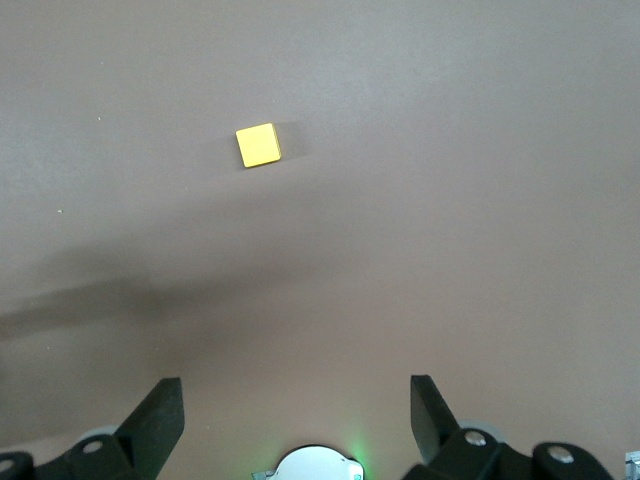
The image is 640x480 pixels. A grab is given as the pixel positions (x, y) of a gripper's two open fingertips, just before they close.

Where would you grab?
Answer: [[236, 151], [284, 139]]

